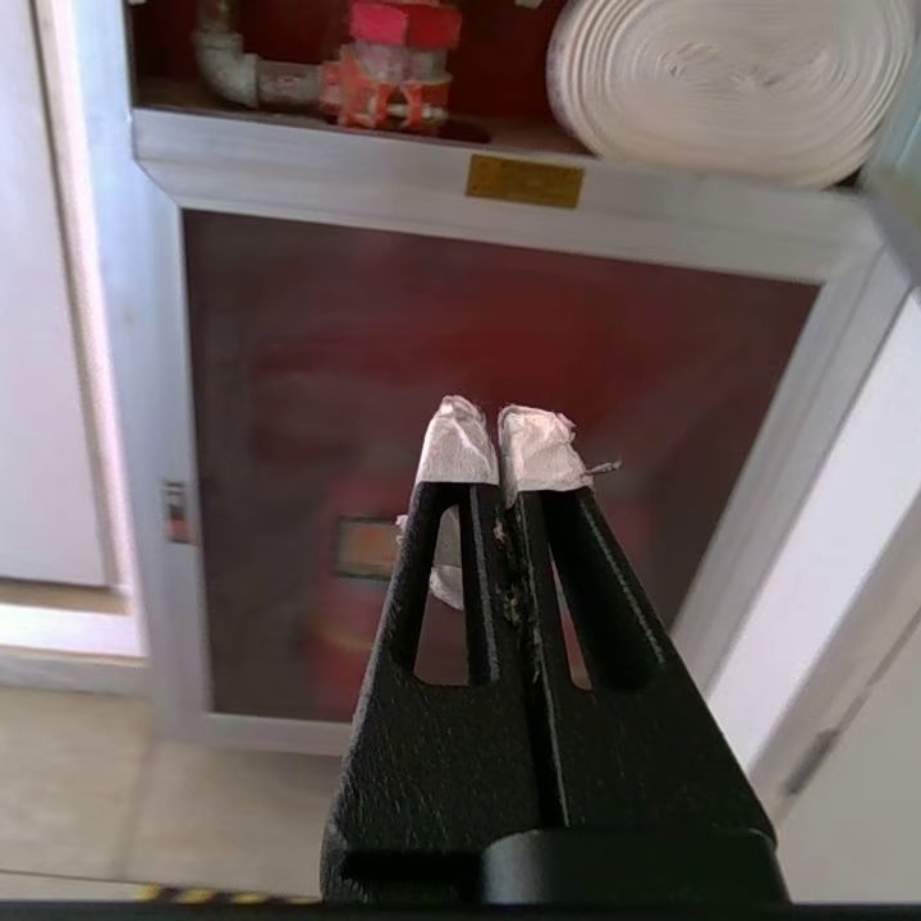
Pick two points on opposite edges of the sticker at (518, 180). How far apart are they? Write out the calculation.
True size ≈ 8.7 cm
Edge pixels: (470, 174), (579, 189)
Size in the image = √((579 - 470)² + (189 - 174)²) = 110 px
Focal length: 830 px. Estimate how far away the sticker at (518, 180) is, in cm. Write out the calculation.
Distance from the camera = focal length · true size / size in the image = 830 · 8.7 / 110 = 65.6 cm
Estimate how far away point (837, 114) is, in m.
0.640
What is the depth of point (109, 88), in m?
0.621
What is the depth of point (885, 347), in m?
0.728
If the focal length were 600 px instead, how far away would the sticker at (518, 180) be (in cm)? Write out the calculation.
Distance from the camera = focal length · true size / size in the image = 600 · 8.7 / 110 = 47.5 cm
